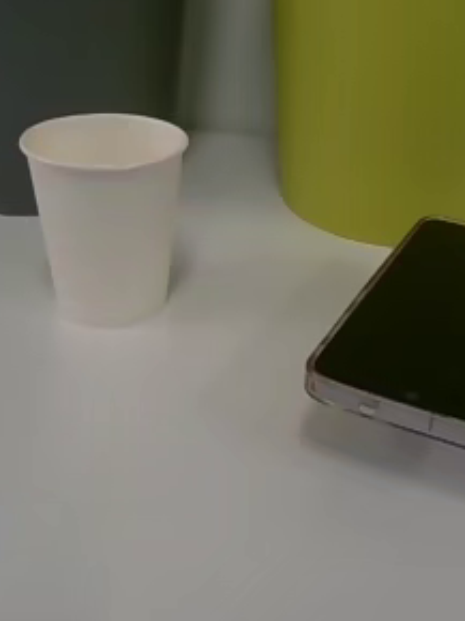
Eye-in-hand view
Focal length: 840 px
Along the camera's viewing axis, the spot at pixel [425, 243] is 39 centimeters out.
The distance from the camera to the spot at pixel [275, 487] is 30 centimeters.
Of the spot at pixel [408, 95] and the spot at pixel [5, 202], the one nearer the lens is the spot at pixel [408, 95].
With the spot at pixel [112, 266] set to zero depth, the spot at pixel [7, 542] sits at -9 centimeters.
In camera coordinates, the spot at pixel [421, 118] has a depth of 43 centimeters.
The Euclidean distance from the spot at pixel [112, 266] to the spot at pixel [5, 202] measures 15 centimeters.
